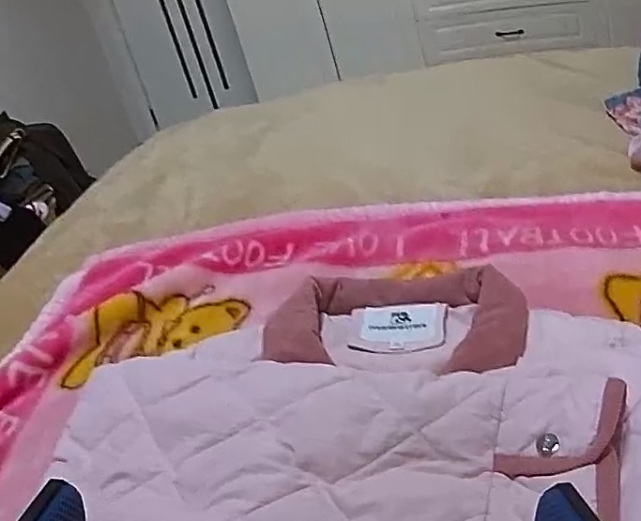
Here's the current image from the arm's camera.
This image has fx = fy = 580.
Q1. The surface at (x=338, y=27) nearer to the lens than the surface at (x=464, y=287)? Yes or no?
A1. No

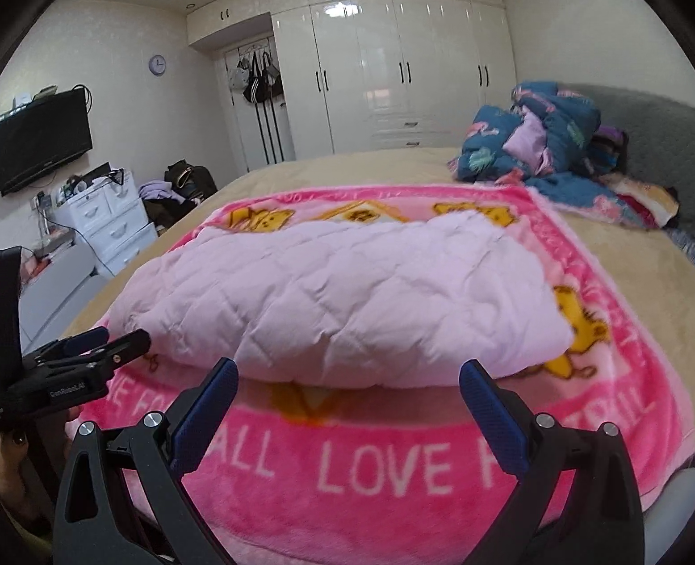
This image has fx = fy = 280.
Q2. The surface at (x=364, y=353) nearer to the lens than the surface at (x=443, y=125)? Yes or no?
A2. Yes

